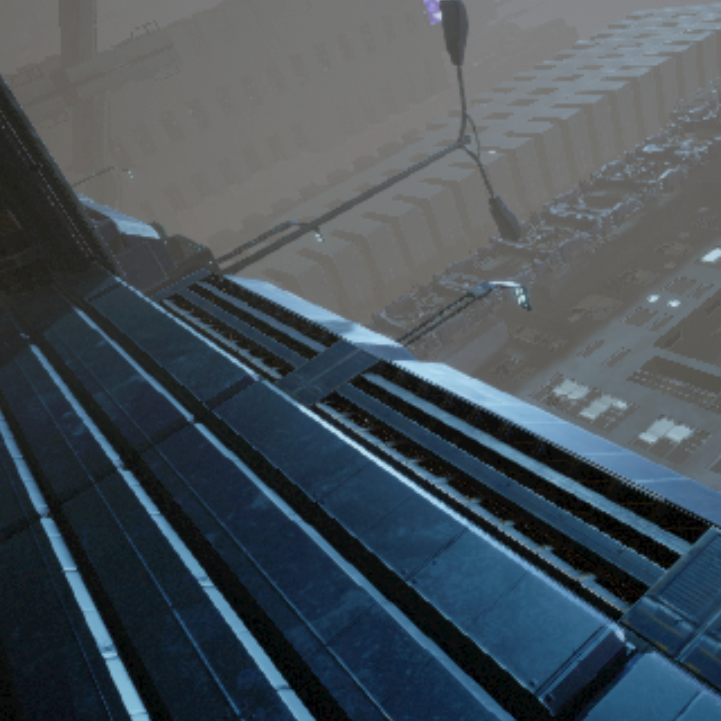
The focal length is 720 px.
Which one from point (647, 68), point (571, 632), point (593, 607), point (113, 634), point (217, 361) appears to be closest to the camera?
point (571, 632)

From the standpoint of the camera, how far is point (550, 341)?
3348 cm

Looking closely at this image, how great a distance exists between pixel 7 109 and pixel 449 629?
13.9 m

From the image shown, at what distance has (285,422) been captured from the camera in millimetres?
8152

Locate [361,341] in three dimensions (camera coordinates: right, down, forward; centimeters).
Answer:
(8, -24, 1047)

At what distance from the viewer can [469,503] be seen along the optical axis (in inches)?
262

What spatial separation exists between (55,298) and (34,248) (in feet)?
3.69

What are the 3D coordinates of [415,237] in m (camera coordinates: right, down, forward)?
(4.49, -9.03, 55.04)

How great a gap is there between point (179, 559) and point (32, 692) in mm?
1504

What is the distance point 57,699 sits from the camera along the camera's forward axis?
5.92 m

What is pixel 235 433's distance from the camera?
8358 millimetres

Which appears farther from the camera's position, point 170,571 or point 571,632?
point 170,571

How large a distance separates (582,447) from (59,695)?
16.7 feet

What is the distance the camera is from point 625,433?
26.4 metres

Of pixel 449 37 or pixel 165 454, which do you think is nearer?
pixel 165 454

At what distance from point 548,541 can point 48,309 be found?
1124cm

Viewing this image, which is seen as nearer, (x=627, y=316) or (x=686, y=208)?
(x=627, y=316)

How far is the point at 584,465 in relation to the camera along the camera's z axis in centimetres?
651

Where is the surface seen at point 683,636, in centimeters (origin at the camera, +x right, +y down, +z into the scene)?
(229, 195, 468)

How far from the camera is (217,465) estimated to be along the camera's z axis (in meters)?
7.93

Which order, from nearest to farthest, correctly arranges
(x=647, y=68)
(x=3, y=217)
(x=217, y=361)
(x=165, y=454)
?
1. (x=165, y=454)
2. (x=217, y=361)
3. (x=3, y=217)
4. (x=647, y=68)

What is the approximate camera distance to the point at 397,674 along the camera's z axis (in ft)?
15.9

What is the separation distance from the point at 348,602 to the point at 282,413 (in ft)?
10.2
